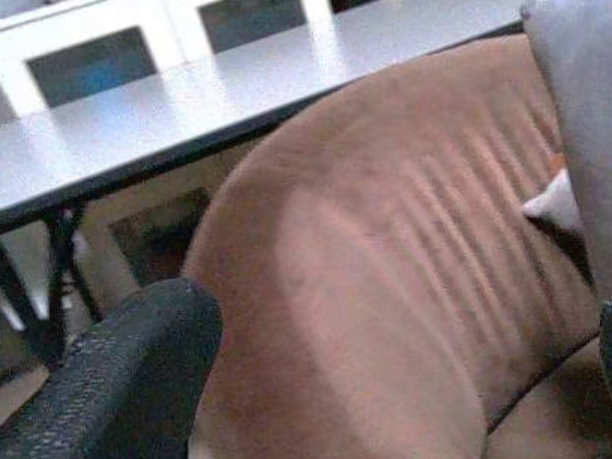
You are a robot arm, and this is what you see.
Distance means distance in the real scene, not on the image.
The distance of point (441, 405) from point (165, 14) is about 108.7cm.
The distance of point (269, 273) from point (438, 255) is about 20.6cm.
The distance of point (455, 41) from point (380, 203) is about 35.1cm.
